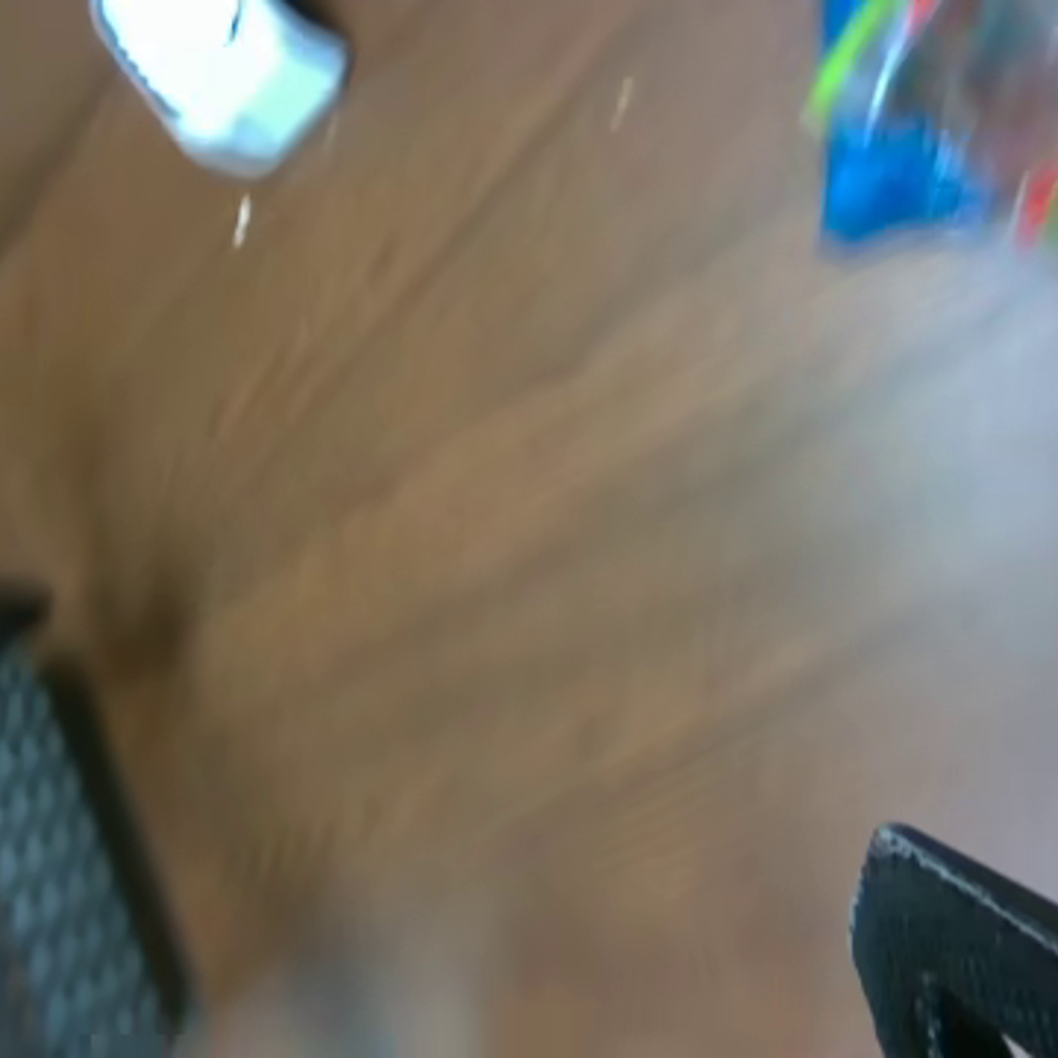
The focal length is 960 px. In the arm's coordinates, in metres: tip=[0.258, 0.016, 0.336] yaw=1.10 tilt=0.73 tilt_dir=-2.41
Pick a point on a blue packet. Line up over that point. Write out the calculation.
Blue packet: at (891, 171)
Going straight down, the gripper lands at: (983, 489)
Offset right in the image: about -0.038 m
Offset up in the image: about 0.115 m
Image right, in the arm's axes = (cos(yaw), sin(yaw)) = (cos(1.10), sin(1.10)) = (0.454, 0.891)
Image up, in the arm's axes = (-sin(yaw), cos(yaw)) = (-0.891, 0.454)
Move = offset right * image right + offset up * image up = -0.038 * (0.454, 0.891) + 0.115 * (-0.891, 0.454) = (-0.120, 0.018) m
Target = tip + move = (0.258, 0.016) + (-0.120, 0.018) = (0.138, 0.034) m
Distance to move = sqrt((-0.120)^2 + 0.018^2) = 0.121 m
Already lined up (within 0.02 m)? 0.121 >= 0.02, so no
